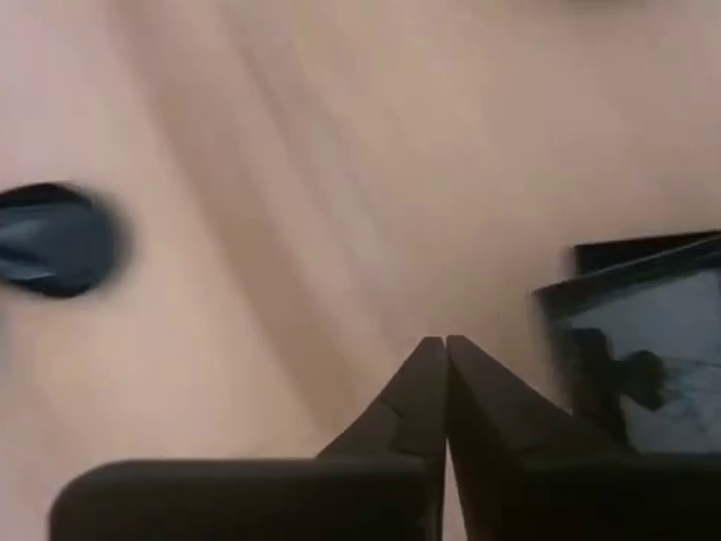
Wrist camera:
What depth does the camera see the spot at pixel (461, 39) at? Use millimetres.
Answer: Somewhere near 146 mm.
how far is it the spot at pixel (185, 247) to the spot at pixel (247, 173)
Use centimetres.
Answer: Close to 4.2 cm.
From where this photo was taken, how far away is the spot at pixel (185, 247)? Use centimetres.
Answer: Looks like 21.7 cm.
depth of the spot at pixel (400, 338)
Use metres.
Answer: Its depth is about 0.192 m.
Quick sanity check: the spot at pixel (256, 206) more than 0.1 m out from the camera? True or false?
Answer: True.
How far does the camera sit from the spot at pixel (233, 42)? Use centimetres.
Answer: I'd say 20.7 cm.
